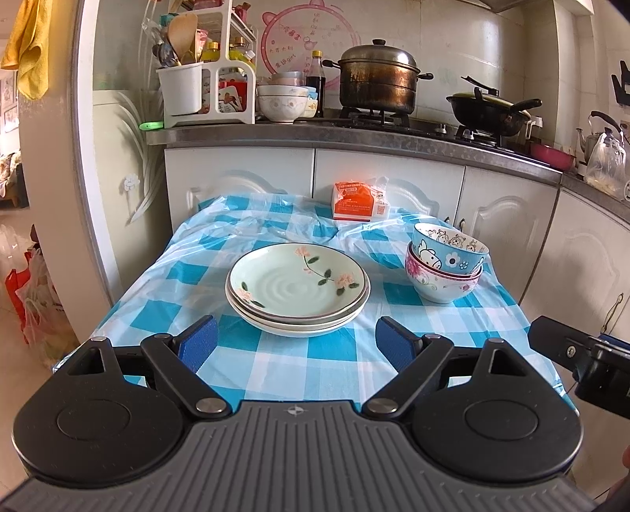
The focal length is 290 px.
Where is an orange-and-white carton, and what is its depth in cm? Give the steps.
Location: (358, 201)
Edges: (331, 204), (386, 198)
Size in pixels = √((386 - 331)² + (204 - 198)²) = 55 px
True size ≈ 12.1 cm
Distance from the camera = focal length × true size / size in pixels = 290 × 12.1 / 55 = 63.8 cm
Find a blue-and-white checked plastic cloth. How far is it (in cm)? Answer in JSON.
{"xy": [276, 362], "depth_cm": 27.6}
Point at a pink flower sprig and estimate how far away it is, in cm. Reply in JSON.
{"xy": [345, 281], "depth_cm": 36.3}
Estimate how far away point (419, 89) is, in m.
0.967
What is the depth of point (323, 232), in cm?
56.3
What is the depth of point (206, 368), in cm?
25.7
